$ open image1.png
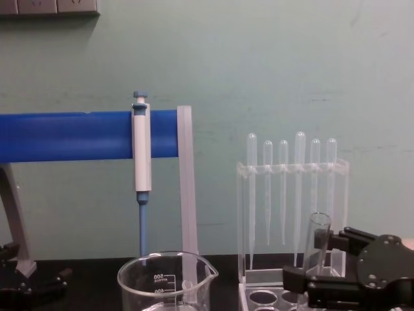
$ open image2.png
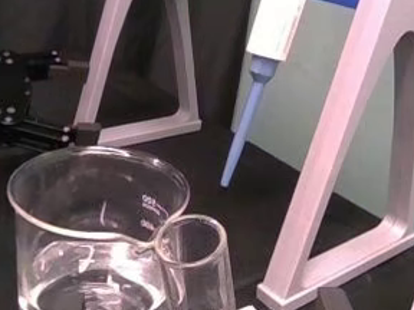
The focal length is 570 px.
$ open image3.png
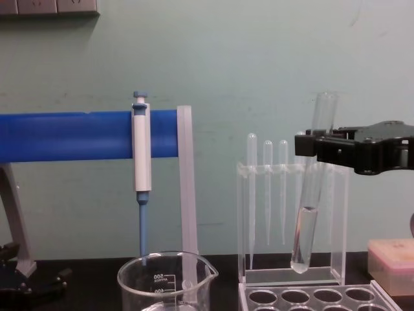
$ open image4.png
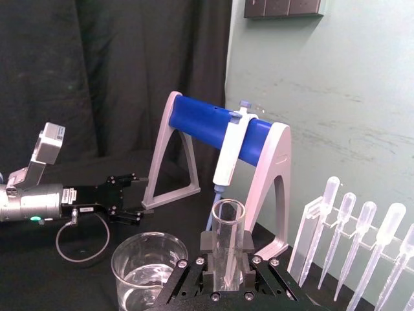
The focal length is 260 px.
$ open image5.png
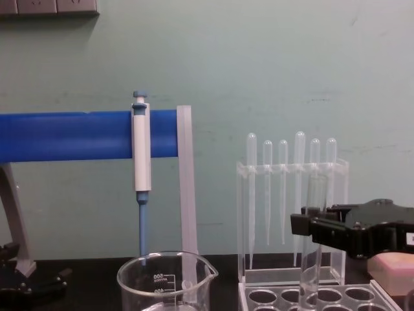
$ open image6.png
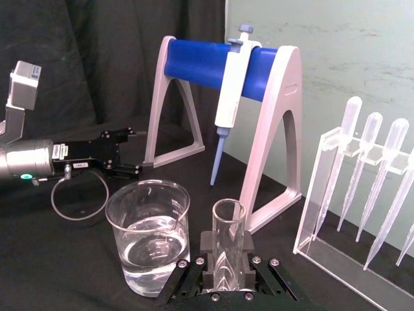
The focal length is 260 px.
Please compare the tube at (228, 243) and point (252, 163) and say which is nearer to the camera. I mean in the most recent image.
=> the tube at (228, 243)
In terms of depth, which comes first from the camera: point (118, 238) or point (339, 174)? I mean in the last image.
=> point (118, 238)
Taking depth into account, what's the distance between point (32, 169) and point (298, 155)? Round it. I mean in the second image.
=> ~74 cm
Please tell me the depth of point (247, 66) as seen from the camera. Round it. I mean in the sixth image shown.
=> ~35 cm
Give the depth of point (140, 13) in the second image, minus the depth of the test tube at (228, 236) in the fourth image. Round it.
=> 83 cm
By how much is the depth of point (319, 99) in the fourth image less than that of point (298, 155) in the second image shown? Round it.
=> 29 cm
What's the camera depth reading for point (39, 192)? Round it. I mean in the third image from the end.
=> ~40 cm
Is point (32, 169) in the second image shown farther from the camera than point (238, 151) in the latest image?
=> no
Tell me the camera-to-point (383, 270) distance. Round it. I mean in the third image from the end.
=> ~67 cm
